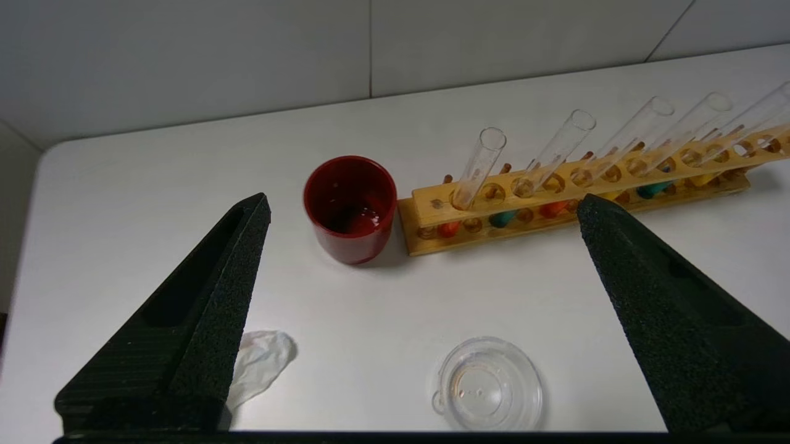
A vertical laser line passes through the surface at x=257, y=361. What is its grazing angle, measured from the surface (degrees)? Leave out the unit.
57

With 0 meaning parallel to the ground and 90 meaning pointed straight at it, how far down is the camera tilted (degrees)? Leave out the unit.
65

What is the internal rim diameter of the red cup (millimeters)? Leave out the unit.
75

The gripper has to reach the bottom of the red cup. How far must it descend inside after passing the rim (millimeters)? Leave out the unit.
87

